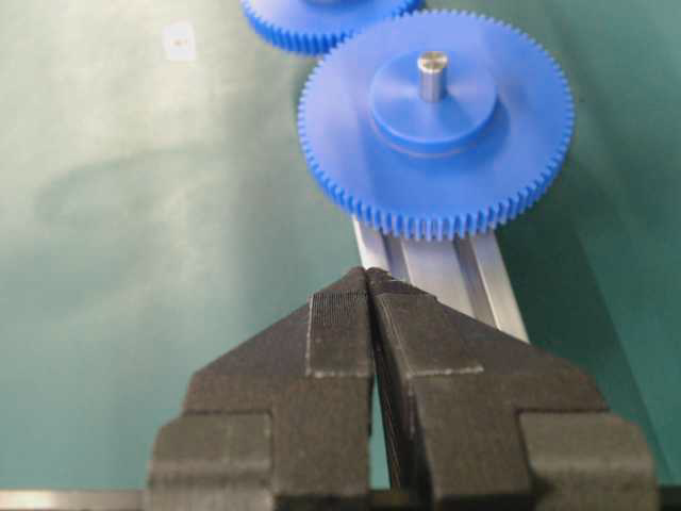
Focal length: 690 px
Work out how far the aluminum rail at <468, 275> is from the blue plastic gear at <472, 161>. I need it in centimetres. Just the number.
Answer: 5.4
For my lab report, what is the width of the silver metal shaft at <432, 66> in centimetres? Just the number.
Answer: 1.1
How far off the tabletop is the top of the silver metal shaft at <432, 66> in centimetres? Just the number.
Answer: 8.4
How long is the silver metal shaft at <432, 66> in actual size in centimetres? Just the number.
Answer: 2.0
